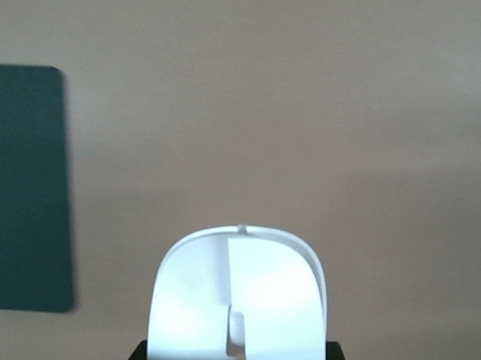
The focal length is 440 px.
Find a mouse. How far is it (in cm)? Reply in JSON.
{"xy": [235, 333], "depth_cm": 13.9}
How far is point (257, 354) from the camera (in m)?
0.14
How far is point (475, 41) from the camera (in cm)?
32.4
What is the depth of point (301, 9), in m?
0.32
